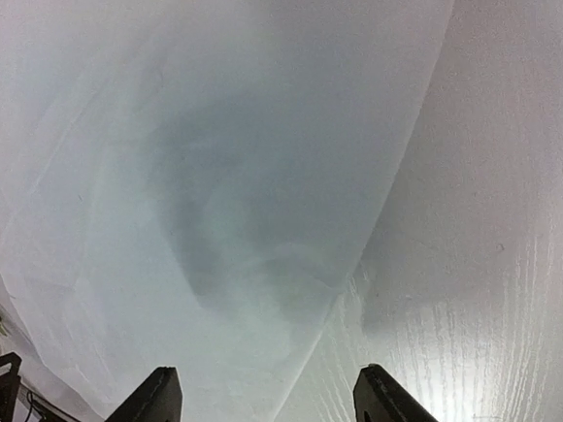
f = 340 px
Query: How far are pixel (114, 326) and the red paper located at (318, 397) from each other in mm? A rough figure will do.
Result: I can't tell, because I don't see any red paper.
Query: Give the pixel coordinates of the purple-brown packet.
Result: I can't tell, because I don't see any purple-brown packet.
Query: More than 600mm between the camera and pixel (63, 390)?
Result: No.
